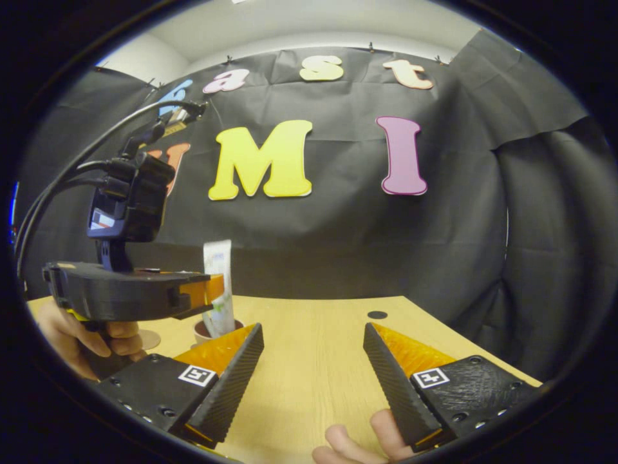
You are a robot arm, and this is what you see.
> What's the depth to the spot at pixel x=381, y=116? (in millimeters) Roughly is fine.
579
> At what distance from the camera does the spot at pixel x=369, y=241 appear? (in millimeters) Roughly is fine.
598
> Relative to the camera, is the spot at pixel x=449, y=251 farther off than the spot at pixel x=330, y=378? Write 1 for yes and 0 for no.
1
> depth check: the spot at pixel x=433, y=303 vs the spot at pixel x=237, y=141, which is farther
spot at pixel x=237, y=141
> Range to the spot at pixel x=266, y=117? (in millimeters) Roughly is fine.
654
